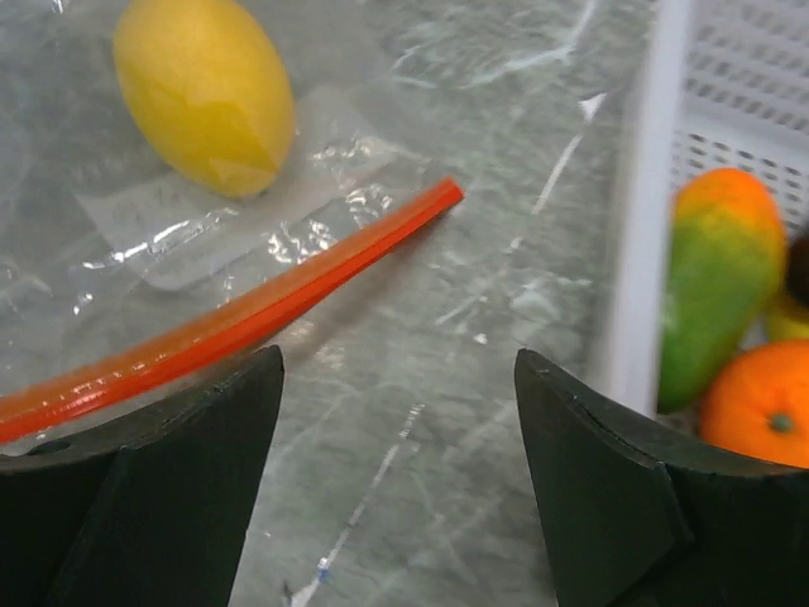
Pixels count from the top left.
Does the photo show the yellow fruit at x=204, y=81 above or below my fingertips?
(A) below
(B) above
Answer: (B)
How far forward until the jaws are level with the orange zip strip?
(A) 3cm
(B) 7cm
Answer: (B)
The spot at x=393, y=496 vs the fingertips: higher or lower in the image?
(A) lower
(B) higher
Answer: (A)
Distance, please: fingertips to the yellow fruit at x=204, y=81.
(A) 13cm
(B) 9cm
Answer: (A)
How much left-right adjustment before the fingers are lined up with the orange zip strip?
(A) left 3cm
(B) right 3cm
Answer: (A)
